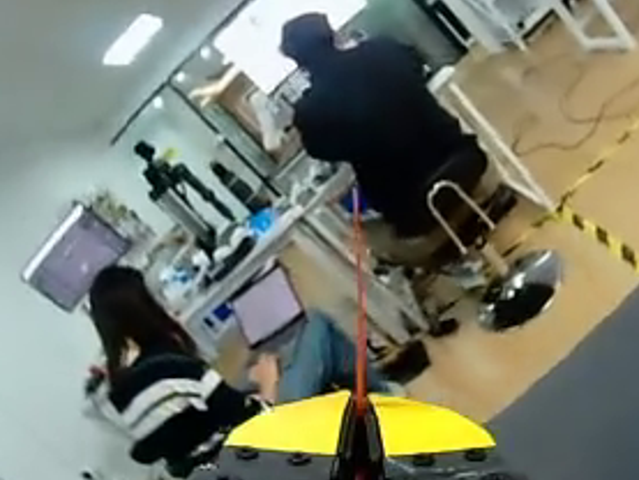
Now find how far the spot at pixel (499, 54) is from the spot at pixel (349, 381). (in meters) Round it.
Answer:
Roughly 3.80 m
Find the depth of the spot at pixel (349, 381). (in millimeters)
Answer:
Roughly 1540 mm
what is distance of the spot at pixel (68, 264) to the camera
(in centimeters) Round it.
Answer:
Roughly 232 cm
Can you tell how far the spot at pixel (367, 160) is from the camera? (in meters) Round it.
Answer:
Roughly 1.43 m
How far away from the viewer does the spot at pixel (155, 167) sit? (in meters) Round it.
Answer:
Roughly 3.93 m
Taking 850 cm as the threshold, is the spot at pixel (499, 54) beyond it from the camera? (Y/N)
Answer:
N
